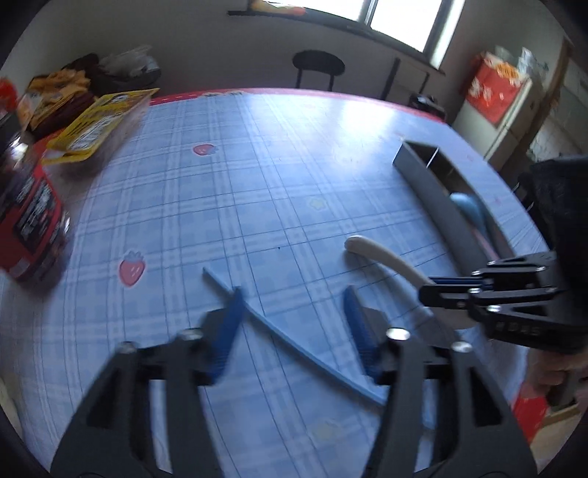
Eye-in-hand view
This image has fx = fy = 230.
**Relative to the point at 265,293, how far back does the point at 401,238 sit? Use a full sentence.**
In this image, the point at 401,238 is behind the point at 265,293 by roughly 5.6 cm.

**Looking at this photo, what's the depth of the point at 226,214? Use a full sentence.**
The point at 226,214 appears at a camera distance of 18.7 cm.

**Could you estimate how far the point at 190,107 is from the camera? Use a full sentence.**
The z-distance from the camera to the point at 190,107 is 29.9 cm.

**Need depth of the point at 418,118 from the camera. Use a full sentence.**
Along the camera's viewing axis, the point at 418,118 is 49.6 cm out.

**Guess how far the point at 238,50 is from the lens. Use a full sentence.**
From where the picture was taken, the point at 238,50 is about 76.7 cm away.

